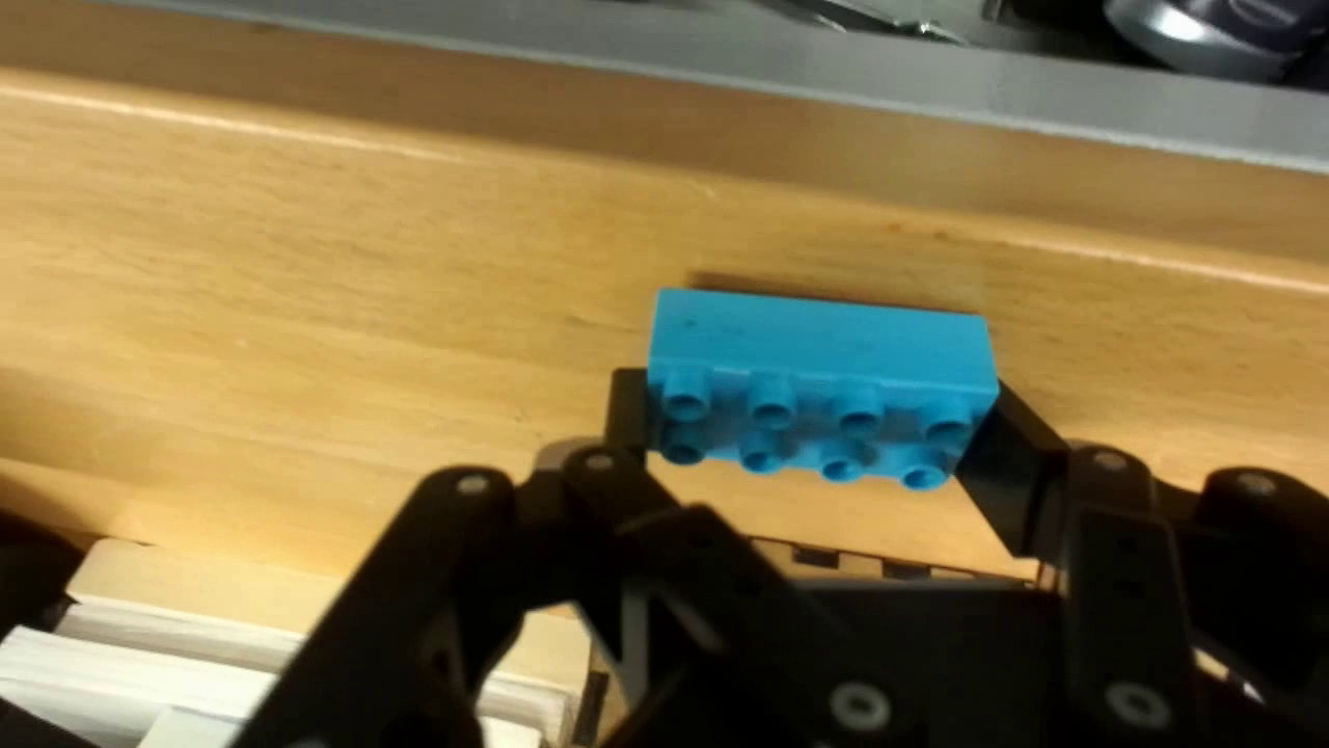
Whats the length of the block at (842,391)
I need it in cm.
6.3 centimetres
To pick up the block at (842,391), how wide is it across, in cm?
3.4 centimetres
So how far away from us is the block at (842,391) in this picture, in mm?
141 millimetres
